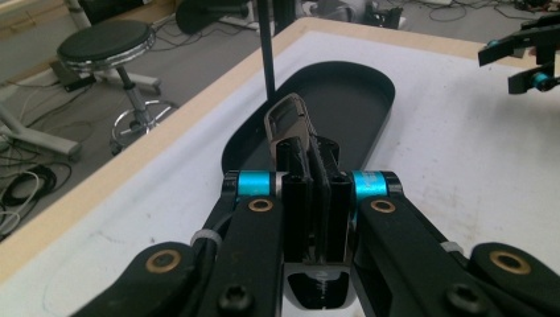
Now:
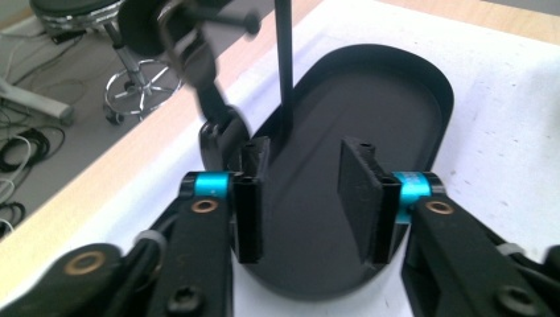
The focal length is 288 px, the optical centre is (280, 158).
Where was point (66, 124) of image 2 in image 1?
[73, 160]
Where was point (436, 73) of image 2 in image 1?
[383, 77]
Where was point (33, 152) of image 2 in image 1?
[41, 186]
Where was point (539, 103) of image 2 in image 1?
[463, 97]
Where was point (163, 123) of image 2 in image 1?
[174, 124]
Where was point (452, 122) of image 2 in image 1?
[398, 112]
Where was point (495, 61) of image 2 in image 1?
[432, 71]
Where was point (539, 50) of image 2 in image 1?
[464, 64]
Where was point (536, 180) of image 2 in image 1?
[459, 146]
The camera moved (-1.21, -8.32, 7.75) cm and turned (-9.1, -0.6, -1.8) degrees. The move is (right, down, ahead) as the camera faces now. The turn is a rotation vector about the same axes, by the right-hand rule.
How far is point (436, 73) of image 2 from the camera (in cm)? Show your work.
Match in image 1: (383, 77)
Lens distortion: small
With the camera's turn undone = (383, 77) rotated by (9.1, 0.6, 1.8) degrees = (396, 28)
Shift in y = 28 − 73 = -45 px
Pixels from centre = 28 − 158 = -130 px
Depth = (focal length × move down − pixels from centre × move ahead) ÷ shift = (288 × (-8.32) − (-130) × 7.75) ÷ (-45) = (-2396.16 − (-1007.5)) ÷ (-45) = -1388.66 ÷ (-45) = 30.9 cm
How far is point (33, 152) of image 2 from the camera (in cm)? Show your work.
Match in image 1: (41, 186)
Lens distortion: small
With the camera's turn undone = (41, 186) rotated by (9.1, 0.6, 1.8) degrees = (46, 133)
Shift in y = 133 − 152 = -19 px
Pixels from centre = 133 − 158 = -25 px
Depth = (focal length × move down − pixels from centre × move ahead) ÷ shift = (288 × (-8.32) − (-25) × 7.75) ÷ (-19) = (-2396.16 − (-193.75)) ÷ (-19) = -2202.41 ÷ (-19) = 115.9 cm
